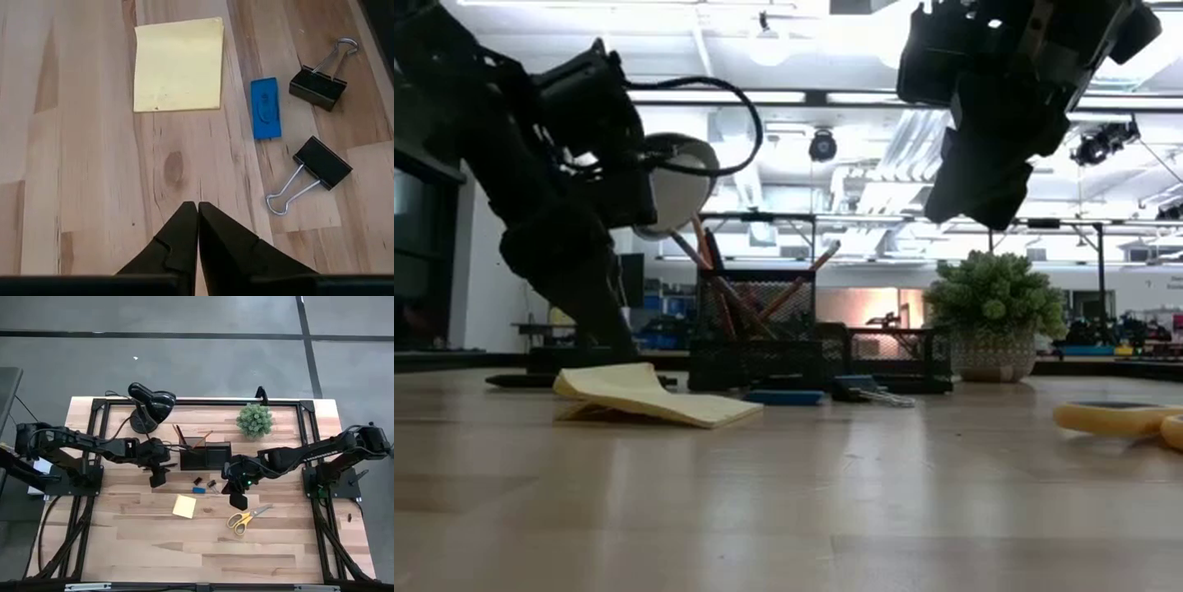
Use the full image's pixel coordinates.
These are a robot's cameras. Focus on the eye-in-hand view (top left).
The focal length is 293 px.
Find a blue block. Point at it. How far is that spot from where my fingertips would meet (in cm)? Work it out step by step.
Where the fingertips would meet: at (200, 213), depth ≈ 10.9 cm
Blue block: at (266, 107), depth ≈ 21.4 cm
Ahead = object depth - fingertip depth = 21.4 - 10.9 = 10.5 cm
Right of the fingertips ≈ 5.9 cm
Down from the fingertips ≈ -5.9 cm
Total distance = √(ahead² + right² + down²) = √(10.5² + 5.9² + (-5.9)²) = 13.4 cm
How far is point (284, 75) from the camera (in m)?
0.222
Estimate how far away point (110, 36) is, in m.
0.293
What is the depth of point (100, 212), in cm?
24.8
